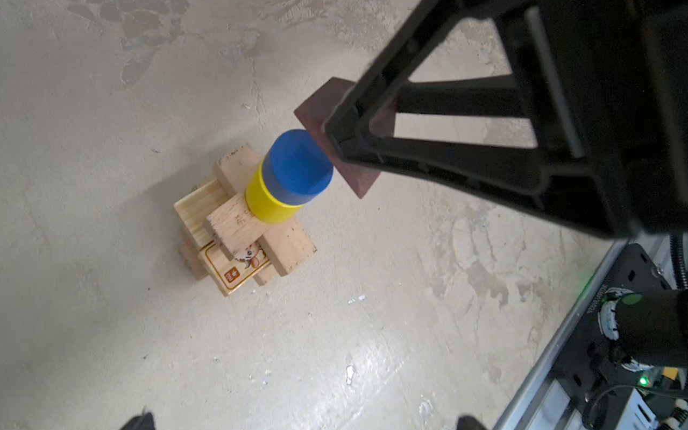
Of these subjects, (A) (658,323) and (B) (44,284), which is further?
(A) (658,323)

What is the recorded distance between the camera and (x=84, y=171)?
22.0 cm

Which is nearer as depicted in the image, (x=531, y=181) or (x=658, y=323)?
(x=531, y=181)

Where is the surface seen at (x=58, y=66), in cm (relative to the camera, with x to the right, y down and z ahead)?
(-19.9, -9.7, 22.6)

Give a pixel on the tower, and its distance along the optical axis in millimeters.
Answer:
(245, 228), 187 millimeters

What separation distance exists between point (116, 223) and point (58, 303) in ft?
0.177

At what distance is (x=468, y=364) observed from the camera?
0.319 meters

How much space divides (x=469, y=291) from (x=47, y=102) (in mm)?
354

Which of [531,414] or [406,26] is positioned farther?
[531,414]

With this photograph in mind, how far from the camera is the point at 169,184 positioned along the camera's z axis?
0.797 ft

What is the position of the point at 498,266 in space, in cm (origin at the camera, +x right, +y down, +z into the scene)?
(14.1, 4.3, 36.0)

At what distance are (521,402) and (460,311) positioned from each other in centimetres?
8.7

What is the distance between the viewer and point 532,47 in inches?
2.73

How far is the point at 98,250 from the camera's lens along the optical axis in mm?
215

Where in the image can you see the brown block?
[359,178]

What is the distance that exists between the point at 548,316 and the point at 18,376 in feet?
1.360

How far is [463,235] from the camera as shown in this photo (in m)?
0.351

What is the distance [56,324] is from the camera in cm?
19.8

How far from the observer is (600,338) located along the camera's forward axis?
381mm
